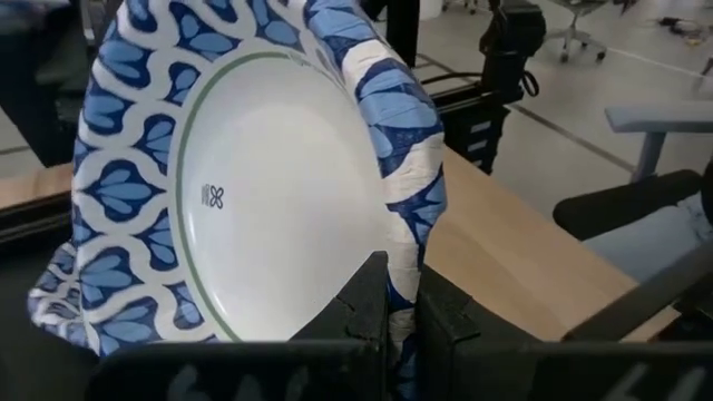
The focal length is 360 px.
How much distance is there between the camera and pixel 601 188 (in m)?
1.692

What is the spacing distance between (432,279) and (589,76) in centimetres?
332.2

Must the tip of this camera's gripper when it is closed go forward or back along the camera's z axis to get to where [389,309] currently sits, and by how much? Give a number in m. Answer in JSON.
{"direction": "back", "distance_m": 0.032}

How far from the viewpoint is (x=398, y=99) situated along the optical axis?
8.0 centimetres

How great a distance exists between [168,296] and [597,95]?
3.010 metres

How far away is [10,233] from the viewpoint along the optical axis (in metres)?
0.398

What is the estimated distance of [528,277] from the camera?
1.013 feet

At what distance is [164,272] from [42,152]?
769 mm

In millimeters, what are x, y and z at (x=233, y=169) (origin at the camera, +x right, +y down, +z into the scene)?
(-59, -16, 169)

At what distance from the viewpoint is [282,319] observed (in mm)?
160

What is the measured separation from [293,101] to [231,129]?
0.133ft

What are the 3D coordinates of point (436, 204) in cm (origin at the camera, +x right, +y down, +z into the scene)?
(1.7, 0.0, 7.9)

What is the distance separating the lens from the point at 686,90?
2.532 meters

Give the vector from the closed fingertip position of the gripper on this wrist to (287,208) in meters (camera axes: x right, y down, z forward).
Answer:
(-0.040, -0.017, 0.043)

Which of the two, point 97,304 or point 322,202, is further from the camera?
point 97,304

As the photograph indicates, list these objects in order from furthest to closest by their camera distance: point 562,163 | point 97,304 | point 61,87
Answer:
point 562,163 > point 61,87 > point 97,304

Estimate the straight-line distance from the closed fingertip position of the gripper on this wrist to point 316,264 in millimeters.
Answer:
45

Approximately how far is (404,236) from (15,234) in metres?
0.506

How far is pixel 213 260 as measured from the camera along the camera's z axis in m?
0.180

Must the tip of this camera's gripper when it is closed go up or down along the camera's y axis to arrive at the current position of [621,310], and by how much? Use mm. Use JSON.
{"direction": "down", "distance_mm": 20}

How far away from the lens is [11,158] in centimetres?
208.8

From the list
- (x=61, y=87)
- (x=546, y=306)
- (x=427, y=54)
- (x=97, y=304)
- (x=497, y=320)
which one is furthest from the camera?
(x=427, y=54)

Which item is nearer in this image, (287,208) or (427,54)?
(287,208)

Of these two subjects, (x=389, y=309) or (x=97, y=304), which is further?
(x=97, y=304)

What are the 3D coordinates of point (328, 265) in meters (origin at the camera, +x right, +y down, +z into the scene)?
(-0.012, 0.024, 0.142)

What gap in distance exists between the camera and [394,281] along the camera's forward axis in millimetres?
80
